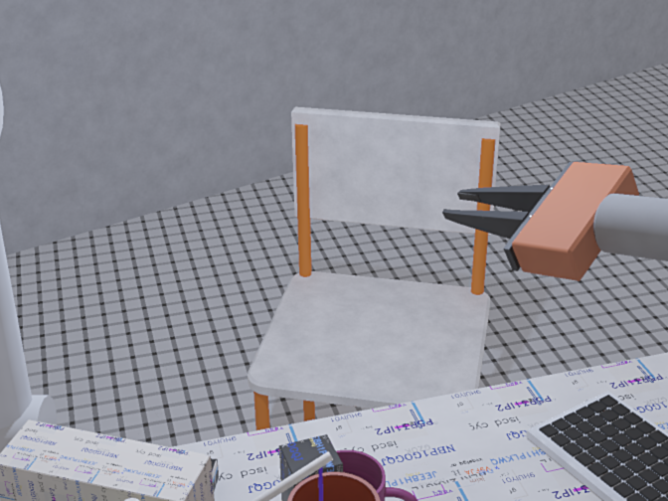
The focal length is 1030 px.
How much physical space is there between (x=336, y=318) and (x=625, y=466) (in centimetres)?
106.4

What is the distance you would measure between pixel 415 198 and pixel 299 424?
99.5 cm

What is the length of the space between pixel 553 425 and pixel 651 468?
0.388 feet

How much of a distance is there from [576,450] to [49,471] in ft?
1.909

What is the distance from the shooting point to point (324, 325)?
2.103 meters

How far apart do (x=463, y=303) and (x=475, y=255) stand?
0.105m

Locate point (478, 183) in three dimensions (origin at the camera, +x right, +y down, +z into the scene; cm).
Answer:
(29.2, -13.6, 207.2)

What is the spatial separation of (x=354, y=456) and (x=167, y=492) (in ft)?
0.918

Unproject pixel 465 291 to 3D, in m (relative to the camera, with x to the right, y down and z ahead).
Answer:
(0.284, 0.089, 2.207)

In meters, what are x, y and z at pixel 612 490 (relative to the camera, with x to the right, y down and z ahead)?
(0.295, 0.254, 1.084)

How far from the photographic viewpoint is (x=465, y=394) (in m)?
1.247

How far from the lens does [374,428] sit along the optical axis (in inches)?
47.00

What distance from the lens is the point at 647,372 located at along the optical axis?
1281 mm

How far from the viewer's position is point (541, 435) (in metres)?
1.160

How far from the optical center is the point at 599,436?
1.153 metres

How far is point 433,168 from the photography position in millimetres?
2080

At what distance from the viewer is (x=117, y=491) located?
82.3cm

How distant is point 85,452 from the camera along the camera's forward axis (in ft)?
2.818
